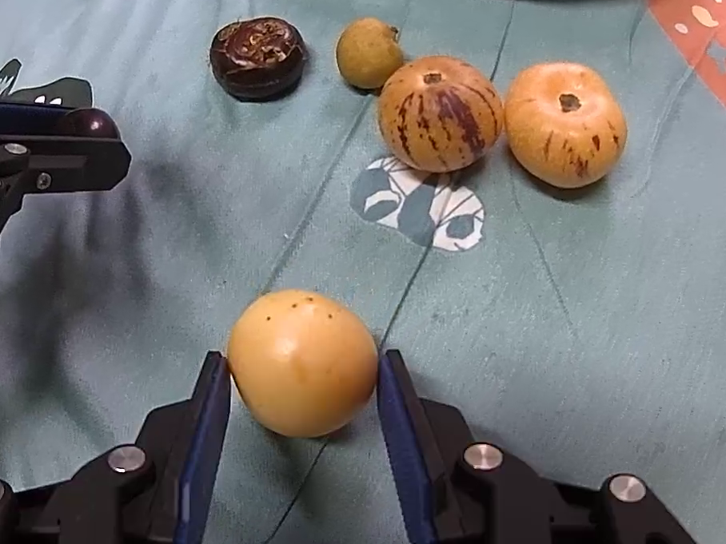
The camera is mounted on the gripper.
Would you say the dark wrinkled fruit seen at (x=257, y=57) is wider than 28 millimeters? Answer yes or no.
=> yes
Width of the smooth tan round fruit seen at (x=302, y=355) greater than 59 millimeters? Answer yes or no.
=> no
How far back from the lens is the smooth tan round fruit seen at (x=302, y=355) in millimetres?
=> It's roughly 105 millimeters from the lens.
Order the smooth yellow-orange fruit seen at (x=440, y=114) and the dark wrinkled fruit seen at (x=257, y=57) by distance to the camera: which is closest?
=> The nearer one is the smooth yellow-orange fruit.
